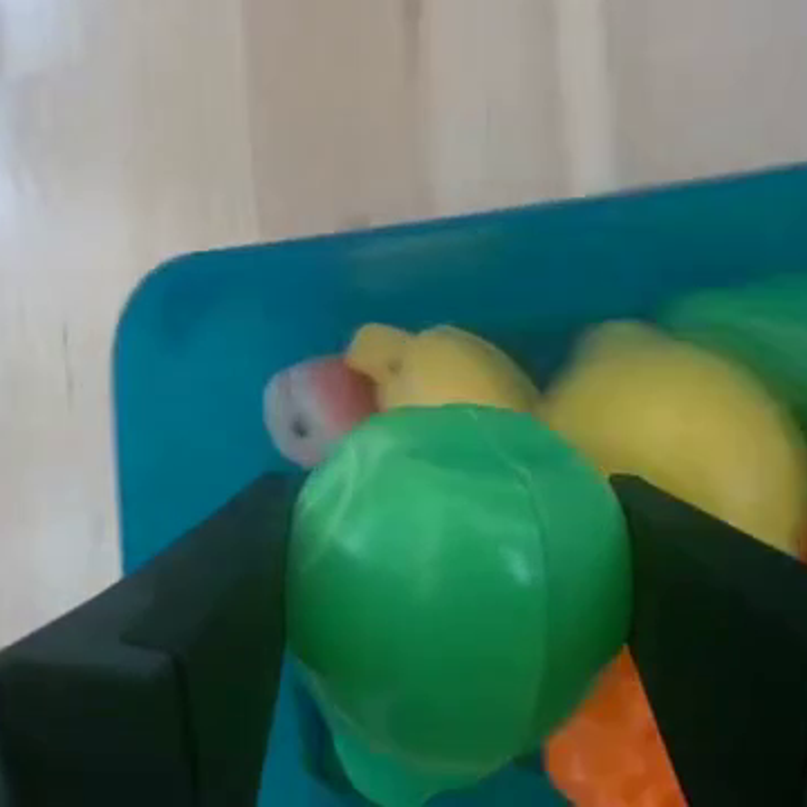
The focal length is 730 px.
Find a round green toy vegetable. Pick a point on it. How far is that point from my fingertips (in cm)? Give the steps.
Where the fingertips would meet: at (438, 525), depth ≈ 10.9 cm
Round green toy vegetable: at (456, 572), depth ≈ 8.4 cm
Ahead = object depth - fingertip depth = 8.4 - 10.9 = -2.5 cm
Right of the fingertips ≈ 0.0 cm
Down from the fingertips ≈ 0.1 cm
Straight-line distance = √(ahead² + right² + down²) = √((-2.5)² + 0.0² + 0.1²) = 2.5 cm
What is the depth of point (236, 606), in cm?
7.4
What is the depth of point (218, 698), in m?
0.070
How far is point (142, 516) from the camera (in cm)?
13.8
